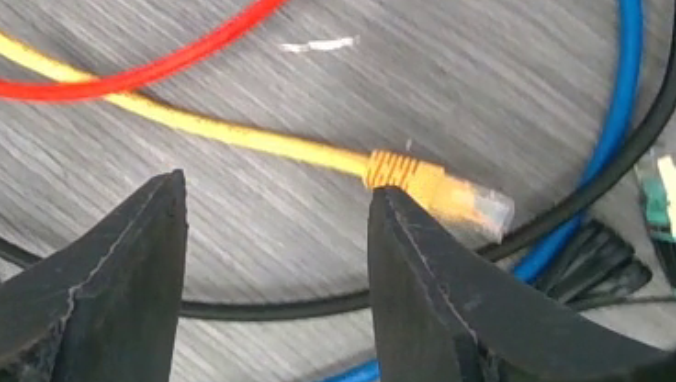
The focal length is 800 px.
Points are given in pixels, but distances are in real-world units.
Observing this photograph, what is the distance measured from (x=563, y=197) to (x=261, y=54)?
4.04 inches

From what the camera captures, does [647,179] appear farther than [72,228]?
No

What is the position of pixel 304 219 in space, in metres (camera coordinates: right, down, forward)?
(-0.011, 0.009, 0.257)

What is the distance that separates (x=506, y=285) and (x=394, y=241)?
0.02 metres

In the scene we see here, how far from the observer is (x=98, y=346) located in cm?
8.4

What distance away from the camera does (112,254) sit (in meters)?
0.10

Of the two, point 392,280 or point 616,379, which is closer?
point 616,379

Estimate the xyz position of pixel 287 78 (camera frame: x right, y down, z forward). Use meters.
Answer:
(-0.016, -0.037, 0.253)

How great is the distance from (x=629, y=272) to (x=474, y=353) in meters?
0.17

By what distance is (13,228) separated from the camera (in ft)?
0.91

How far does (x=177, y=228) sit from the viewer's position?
0.14m

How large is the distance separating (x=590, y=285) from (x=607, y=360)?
166 mm

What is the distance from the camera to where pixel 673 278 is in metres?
0.23

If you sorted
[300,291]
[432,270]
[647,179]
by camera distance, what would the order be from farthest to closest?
[300,291] > [647,179] > [432,270]

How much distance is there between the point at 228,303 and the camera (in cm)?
26.4

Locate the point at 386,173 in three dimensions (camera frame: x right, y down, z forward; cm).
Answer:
(1.4, -0.6, 23.7)

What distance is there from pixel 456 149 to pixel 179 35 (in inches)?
3.85

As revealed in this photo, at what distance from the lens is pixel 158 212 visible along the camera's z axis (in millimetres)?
122

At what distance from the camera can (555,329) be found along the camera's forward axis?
81 millimetres

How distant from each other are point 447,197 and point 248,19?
0.262 feet

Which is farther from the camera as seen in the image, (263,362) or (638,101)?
(263,362)

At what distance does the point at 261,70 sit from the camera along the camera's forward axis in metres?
0.26

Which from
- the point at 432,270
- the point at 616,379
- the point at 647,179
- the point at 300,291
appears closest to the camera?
the point at 616,379
